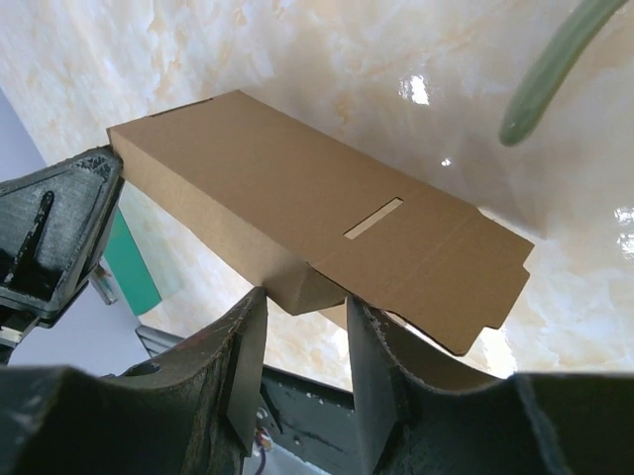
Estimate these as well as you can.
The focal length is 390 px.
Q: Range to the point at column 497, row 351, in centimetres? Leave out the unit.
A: 20
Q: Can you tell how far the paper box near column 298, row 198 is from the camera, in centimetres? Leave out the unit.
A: 16
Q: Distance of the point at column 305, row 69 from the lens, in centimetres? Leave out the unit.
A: 19
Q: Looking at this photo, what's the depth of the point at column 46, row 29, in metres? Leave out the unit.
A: 0.37
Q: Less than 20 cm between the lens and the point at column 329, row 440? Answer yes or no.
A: No
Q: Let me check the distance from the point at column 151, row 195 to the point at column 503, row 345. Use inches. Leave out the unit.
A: 7
